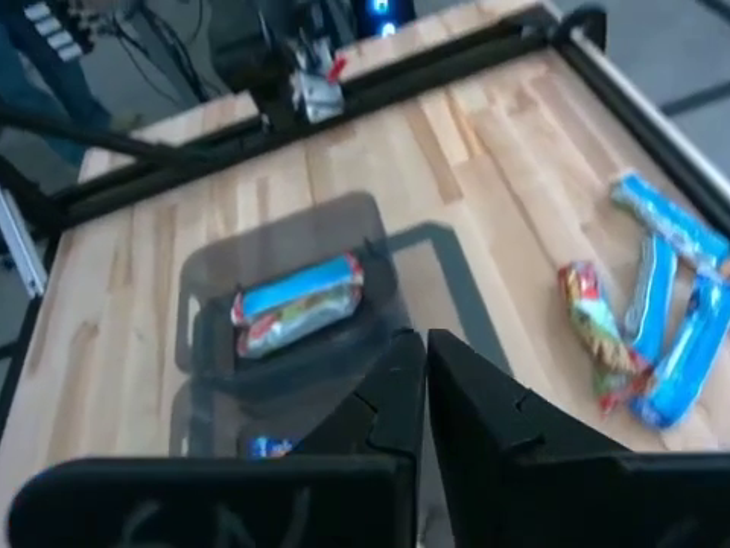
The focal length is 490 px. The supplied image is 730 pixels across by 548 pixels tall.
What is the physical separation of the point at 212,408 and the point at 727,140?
1702mm

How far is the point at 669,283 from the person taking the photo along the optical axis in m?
0.383

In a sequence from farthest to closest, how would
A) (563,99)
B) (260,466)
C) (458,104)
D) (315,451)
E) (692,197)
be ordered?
(458,104), (563,99), (692,197), (315,451), (260,466)

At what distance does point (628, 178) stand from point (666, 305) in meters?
0.134

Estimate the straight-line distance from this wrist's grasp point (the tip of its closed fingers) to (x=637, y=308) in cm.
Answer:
33.3

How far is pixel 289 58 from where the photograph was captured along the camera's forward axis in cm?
60.3

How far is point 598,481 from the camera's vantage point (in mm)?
40

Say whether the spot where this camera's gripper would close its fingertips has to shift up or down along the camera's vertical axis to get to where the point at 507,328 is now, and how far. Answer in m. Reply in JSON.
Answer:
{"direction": "down", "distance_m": 0.029}

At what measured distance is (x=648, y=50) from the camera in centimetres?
179.9

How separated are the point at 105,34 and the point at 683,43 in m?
2.004

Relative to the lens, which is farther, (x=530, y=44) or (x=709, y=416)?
(x=530, y=44)

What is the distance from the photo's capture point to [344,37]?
6.441 feet

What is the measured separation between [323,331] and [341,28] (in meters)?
1.851

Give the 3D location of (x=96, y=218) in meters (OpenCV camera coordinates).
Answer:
(-0.379, -0.079, 0.715)

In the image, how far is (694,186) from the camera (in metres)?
0.429

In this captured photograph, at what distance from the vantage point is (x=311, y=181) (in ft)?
2.028

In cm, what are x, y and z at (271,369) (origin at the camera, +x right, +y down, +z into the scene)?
(-7.7, 7.8, 41.4)

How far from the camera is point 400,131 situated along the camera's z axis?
621mm

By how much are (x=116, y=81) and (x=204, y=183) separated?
4.408 feet

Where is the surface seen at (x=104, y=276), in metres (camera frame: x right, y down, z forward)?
(-0.326, 0.003, 0.634)

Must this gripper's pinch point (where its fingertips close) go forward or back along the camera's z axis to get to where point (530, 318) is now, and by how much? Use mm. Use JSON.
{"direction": "forward", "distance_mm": 313}

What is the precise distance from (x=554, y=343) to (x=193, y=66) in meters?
1.617

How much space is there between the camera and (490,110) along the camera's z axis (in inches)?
23.33

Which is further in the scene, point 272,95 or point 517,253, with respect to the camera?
point 272,95

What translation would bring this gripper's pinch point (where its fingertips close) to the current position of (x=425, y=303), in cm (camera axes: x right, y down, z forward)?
(4.1, 1.0, 35.6)

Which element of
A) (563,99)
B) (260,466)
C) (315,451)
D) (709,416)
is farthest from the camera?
(563,99)
